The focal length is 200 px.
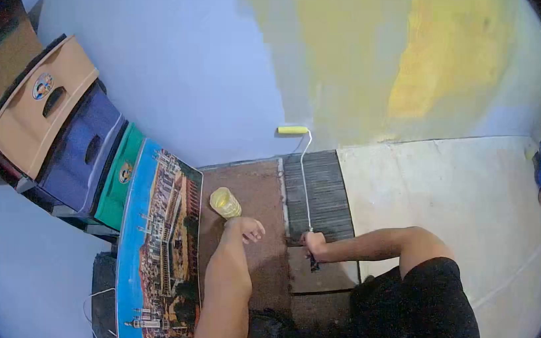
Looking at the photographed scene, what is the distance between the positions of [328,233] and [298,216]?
14.4 centimetres

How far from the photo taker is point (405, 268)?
26.0 cm

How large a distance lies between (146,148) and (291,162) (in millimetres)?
638

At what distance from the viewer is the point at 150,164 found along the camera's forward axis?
2.250 feet

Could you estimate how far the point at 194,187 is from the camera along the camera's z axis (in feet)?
2.954

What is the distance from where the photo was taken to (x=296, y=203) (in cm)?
83.6

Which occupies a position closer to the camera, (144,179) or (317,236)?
(317,236)

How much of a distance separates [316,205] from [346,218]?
131 millimetres

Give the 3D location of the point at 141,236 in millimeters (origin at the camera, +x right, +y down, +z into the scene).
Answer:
(-425, 218, 548)

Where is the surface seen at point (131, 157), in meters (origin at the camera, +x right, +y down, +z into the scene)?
(-0.507, -0.048, 0.616)

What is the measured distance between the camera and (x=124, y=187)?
0.558m

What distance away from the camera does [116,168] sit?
1.792 feet

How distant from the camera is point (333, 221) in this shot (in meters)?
0.749

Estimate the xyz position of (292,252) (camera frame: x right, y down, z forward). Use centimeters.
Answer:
(8.7, 31.8, 73.3)

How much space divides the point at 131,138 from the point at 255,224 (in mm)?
558

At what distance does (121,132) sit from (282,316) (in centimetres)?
88.7

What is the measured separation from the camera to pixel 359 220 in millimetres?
745

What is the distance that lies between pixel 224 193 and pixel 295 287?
1.458 ft

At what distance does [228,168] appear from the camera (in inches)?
38.56
